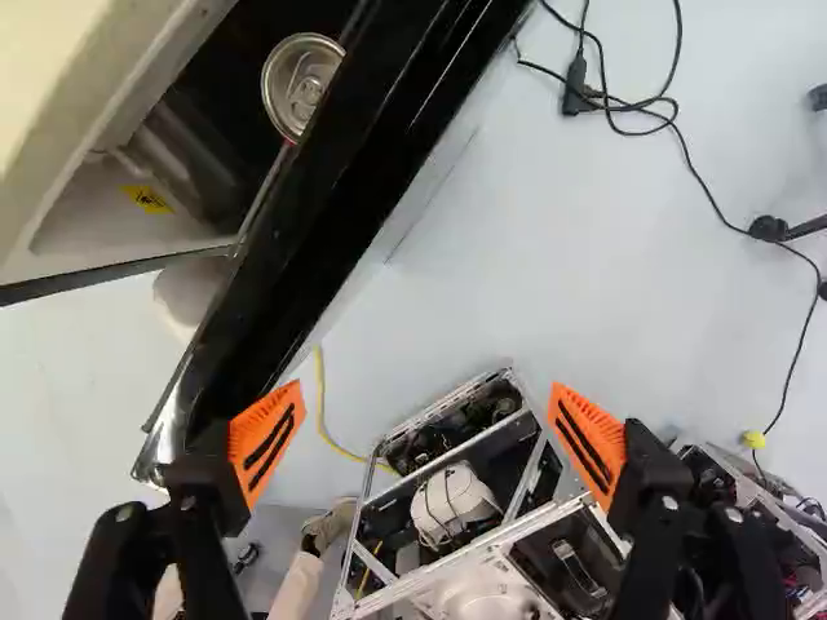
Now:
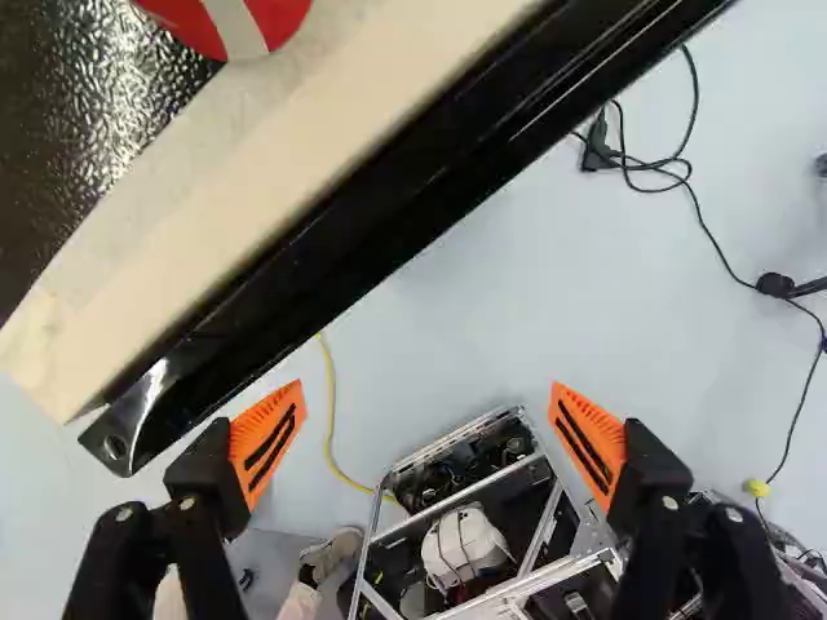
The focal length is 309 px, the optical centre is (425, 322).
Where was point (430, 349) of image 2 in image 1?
[415, 315]
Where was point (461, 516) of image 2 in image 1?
[448, 473]
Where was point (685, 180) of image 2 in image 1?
[671, 120]
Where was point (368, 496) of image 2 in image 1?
[364, 465]
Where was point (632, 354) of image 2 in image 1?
[622, 309]
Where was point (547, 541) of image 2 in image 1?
[531, 490]
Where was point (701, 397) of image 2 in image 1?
[693, 350]
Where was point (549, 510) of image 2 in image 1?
[533, 461]
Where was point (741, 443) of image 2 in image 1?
[736, 395]
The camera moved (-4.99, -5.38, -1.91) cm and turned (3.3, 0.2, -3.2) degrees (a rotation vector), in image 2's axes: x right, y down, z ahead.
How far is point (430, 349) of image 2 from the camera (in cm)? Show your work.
In image 1: (415, 315)
Lens distortion: small
Corrected for the turn = (415, 315) rotated by (-3.3, -0.2, 3.2) degrees = (414, 332)
Disparity in y = 332 - 349 = -17 px
Pixels from centre = 332 - 322 = 10 px
Depth = (focal length · move down - pixels from centre · move ahead) / disparity = (309 · (-5.38) - 10 · (-1.91)) / (-17) = (-1662.42 - (-19.1)) / (-17) = -1643.32 / (-17) = 96.7 cm
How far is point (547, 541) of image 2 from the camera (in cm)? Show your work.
In image 1: (531, 490)
Lens distortion: small
Corrected for the turn = (531, 490) rotated by (-3.3, -0.2, 3.2) degrees = (523, 520)
Disparity in x = 523 - 547 = -24 px
Pixels from centre = 523 - 425 = 98 px
Depth = (focal length · move right - pixels from centre · move ahead) / disparity = (309 · (-4.99) - 98 · (-1.91)) / (-24) = (-1541.91 - (-187.18)) / (-24) = -1354.73 / (-24) = 56.4 cm
